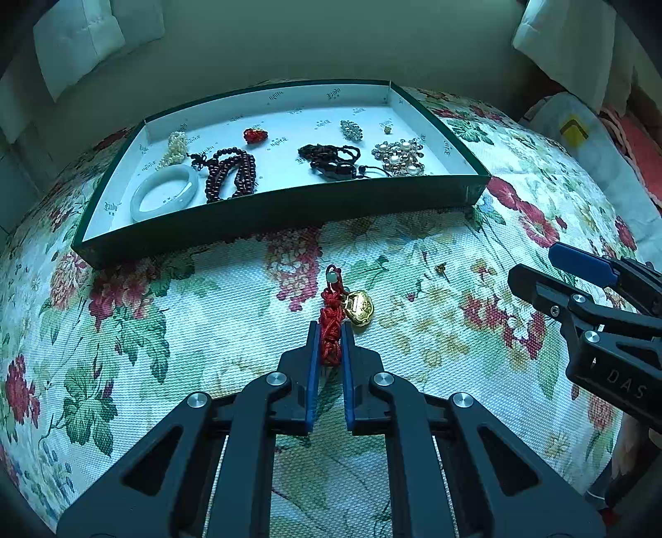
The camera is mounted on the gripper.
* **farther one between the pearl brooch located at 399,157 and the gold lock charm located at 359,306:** the pearl brooch
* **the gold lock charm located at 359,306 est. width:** 1.7 cm
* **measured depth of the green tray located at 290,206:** 14.9 cm
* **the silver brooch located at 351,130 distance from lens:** 22.6 cm
